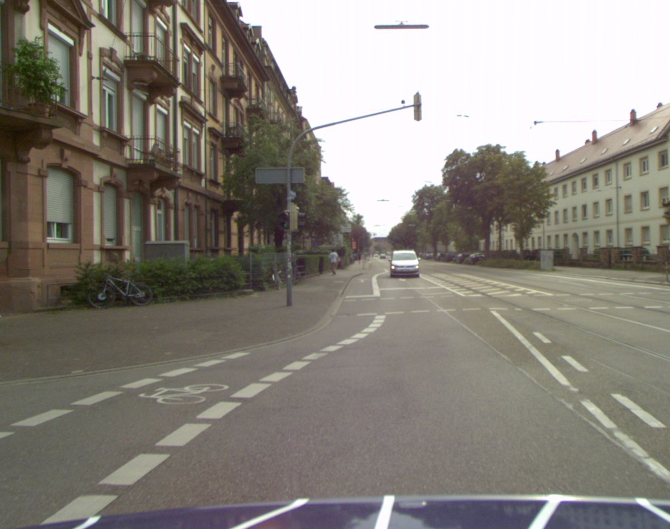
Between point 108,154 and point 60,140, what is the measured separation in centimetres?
286

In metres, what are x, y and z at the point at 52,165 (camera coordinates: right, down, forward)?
(-7.31, -2.62, 13.83)

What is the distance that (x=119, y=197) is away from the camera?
1769 cm

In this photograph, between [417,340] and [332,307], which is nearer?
[417,340]

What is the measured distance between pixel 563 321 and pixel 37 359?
10248mm

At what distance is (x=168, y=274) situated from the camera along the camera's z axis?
1588 centimetres

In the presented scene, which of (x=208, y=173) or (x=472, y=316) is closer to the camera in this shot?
(x=472, y=316)

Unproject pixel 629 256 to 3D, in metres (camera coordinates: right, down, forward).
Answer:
(23.05, -0.59, 36.02)

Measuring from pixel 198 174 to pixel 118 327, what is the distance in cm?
1413

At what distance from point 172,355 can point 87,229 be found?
8256 mm

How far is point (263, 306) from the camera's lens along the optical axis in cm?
1580

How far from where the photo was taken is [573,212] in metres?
54.0

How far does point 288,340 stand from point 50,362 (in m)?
4.07

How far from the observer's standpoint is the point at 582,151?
58.4 meters

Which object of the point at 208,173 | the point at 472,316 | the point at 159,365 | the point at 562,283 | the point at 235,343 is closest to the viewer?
the point at 159,365

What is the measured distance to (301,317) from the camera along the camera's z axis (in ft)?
45.4

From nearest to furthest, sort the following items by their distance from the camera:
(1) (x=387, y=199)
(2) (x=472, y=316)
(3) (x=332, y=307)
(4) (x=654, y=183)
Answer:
1. (2) (x=472, y=316)
2. (3) (x=332, y=307)
3. (4) (x=654, y=183)
4. (1) (x=387, y=199)

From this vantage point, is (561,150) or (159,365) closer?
(159,365)

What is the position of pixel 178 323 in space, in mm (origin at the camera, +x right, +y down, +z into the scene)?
(-3646, 1392, 12303)

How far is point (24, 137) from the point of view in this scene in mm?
12252

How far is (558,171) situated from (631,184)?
2098 cm

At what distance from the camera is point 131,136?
18347 mm

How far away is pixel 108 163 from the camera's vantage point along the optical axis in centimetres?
1659
